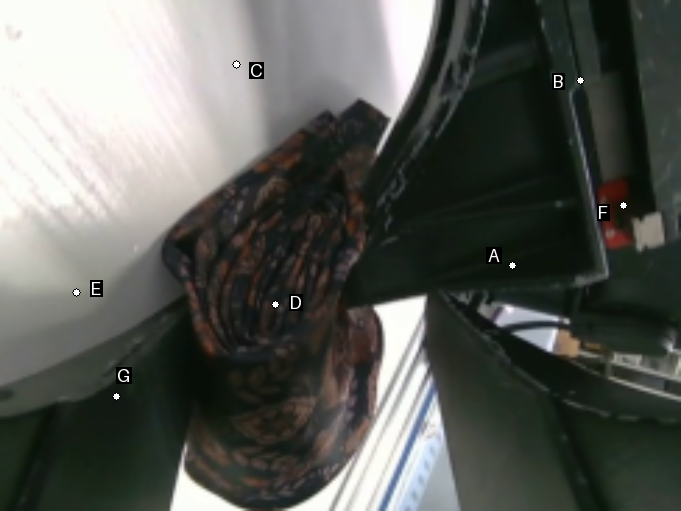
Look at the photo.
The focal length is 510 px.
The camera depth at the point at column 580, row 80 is 12.7 centimetres.
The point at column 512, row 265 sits 16.0 centimetres from the camera.
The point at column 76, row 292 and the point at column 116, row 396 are 3.9 centimetres apart.
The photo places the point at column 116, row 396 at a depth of 8.8 centimetres.
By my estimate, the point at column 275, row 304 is 14.4 centimetres from the camera.
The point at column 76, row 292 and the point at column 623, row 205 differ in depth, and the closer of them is the point at column 76, row 292.
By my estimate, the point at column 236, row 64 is 14.3 centimetres from the camera.
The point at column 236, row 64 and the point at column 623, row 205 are 11.5 centimetres apart.
